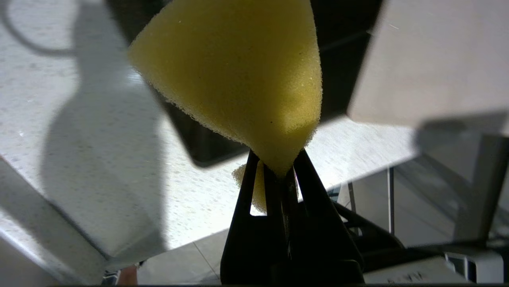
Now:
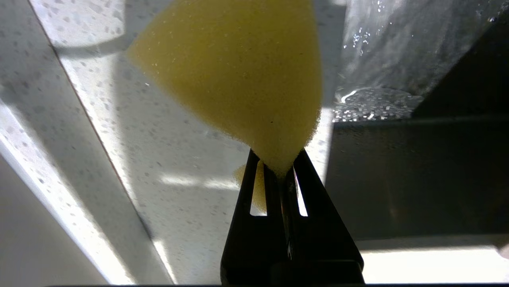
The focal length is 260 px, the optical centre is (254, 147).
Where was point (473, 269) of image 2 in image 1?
[347, 144]
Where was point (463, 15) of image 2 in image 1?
out of view
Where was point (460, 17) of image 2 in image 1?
out of view
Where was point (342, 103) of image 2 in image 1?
hidden
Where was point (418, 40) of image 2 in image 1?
out of view
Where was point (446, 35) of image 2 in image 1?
out of view
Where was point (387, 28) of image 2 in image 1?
out of view
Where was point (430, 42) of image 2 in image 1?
out of view
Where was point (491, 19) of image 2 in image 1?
out of view
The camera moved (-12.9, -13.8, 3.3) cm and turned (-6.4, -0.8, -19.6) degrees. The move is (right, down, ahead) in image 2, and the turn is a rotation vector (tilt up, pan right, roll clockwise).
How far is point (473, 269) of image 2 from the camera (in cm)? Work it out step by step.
Same point in image 1: (347, 144)
Lens distortion: small
With the camera's turn undone = (347, 144) rotated by (6.4, 0.8, 19.6) degrees = (352, 148)
Parallax in x = 352 - 473 = -121 px
Pixels from centre = 352 - 254 = 98 px
Depth = (focal length * move right - pixels from centre * move ahead) / parallax = (260 * (-12.9) - 98 * 3.3) / (-121) = (-3354 - 323.4) / (-121) = -3677.4 / (-121) = 30.4 cm
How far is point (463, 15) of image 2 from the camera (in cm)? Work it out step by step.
Same point in image 1: out of view, so can't triangulate
Estimated depth ~ 33.0 cm
